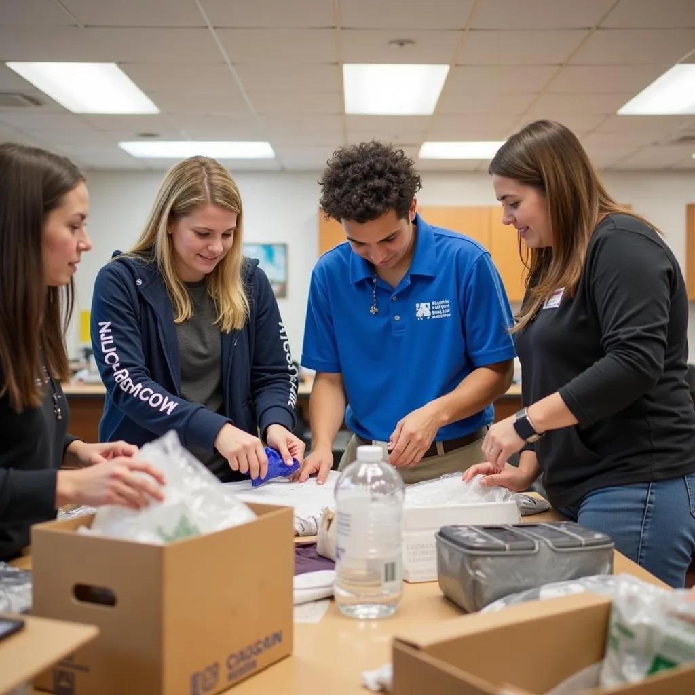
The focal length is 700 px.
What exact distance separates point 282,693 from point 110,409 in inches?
41.2

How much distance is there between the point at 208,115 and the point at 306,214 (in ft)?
6.52

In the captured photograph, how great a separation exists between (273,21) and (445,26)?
0.84 meters

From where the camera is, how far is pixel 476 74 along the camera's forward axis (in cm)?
407

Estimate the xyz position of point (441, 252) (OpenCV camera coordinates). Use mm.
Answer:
(241, -243, 1796)

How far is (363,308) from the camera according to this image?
5.95 feet

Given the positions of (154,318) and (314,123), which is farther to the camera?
(314,123)

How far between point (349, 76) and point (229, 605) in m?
3.87

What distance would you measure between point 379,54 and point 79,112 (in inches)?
88.2

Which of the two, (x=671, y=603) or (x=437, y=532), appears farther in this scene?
(x=437, y=532)

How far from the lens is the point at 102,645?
2.46 feet

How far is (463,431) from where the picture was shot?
5.85ft

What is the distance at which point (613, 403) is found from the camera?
1.22m

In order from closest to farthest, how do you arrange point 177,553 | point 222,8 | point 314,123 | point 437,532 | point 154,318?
point 177,553
point 437,532
point 154,318
point 222,8
point 314,123

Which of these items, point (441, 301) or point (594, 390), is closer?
point (594, 390)

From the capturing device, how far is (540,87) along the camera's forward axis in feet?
14.0

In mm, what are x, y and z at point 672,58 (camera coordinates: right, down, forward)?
(1799, -1597, 3871)

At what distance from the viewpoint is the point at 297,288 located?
676 cm

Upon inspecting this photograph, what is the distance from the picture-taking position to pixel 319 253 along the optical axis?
654 cm

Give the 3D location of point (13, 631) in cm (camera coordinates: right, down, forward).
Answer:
(-32, 28, 68)

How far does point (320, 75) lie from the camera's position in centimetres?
410

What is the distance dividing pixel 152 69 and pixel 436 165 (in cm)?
307

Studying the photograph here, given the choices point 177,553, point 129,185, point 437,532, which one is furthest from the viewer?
point 129,185
